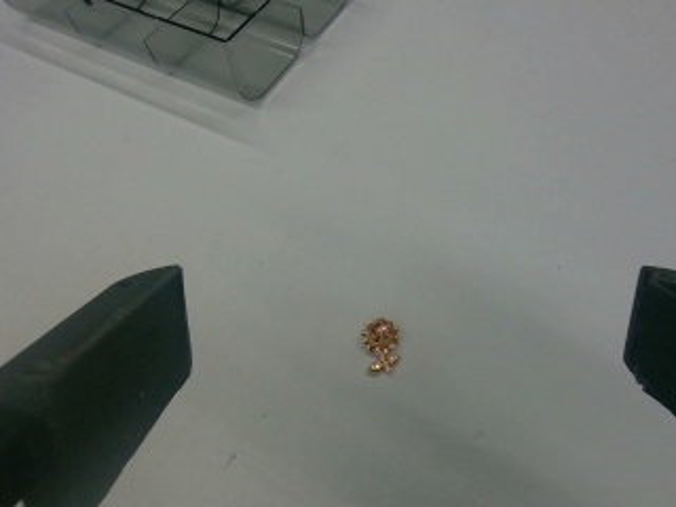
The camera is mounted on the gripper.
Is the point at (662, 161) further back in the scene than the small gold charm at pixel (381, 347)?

Yes

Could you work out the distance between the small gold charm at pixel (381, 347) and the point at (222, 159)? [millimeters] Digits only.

127

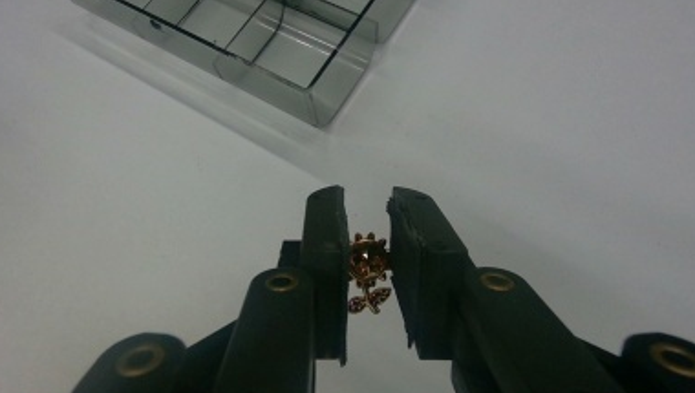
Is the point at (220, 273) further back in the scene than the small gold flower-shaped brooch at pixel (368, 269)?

Yes

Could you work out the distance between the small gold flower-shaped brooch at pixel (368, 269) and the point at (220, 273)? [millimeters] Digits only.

121

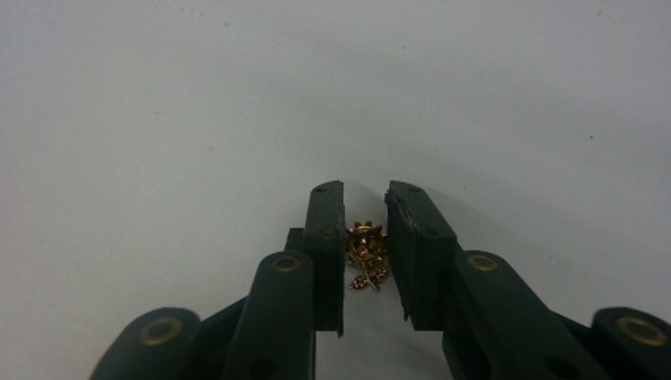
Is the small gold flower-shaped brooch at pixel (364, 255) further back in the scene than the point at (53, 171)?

No

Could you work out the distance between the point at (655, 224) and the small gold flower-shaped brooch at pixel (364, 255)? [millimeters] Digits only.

93

